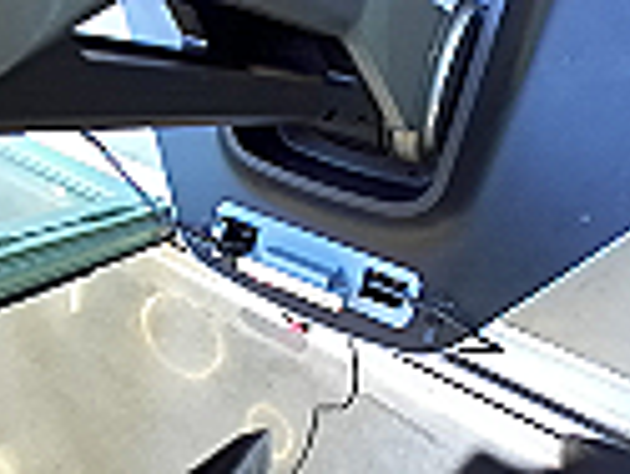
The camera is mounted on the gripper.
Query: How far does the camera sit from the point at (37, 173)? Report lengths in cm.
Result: 107.0 cm or so.
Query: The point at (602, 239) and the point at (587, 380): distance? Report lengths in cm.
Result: I get 40.2 cm.
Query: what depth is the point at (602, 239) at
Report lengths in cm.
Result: About 32.1 cm.
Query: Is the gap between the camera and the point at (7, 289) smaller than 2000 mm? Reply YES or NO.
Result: YES
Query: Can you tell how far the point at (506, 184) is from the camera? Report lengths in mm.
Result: Approximately 342 mm.
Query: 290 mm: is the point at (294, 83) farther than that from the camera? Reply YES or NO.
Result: NO
